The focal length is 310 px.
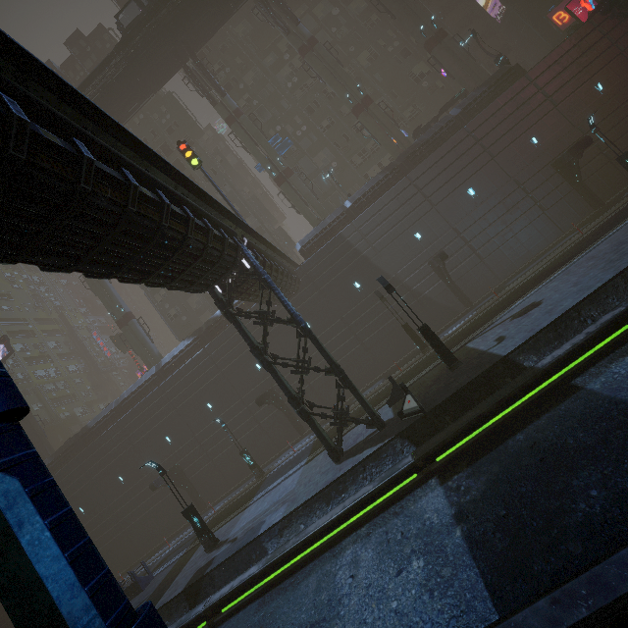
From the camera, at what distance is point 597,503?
5961mm

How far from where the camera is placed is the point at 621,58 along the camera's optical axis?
80.6ft

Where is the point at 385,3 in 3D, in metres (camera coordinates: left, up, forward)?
(-7.26, 31.68, 32.03)

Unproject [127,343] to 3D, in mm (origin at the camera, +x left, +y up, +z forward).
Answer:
(26082, -4176, 43812)

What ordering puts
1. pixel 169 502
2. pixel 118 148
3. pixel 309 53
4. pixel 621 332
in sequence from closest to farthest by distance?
pixel 118 148 < pixel 621 332 < pixel 169 502 < pixel 309 53

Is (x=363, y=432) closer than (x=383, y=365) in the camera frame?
Yes

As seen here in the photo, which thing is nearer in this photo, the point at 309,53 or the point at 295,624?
the point at 295,624

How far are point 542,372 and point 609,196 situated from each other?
24.1 metres

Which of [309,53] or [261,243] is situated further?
[309,53]

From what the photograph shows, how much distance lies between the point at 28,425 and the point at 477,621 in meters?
50.3

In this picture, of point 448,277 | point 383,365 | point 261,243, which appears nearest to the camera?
point 261,243

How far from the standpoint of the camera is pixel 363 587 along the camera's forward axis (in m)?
8.27

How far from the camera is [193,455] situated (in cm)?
2986

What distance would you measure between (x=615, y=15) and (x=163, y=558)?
5322cm

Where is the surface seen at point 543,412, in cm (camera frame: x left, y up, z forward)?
(-686, -295, 941)

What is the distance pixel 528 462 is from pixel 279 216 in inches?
2383

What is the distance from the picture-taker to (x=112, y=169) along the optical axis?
7730 millimetres

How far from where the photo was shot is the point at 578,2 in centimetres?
3422

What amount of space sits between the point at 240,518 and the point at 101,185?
18061 mm

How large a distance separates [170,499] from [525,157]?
1727 inches

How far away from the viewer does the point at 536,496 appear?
7.04 m

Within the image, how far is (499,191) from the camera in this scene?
1011 inches

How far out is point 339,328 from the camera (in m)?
27.7
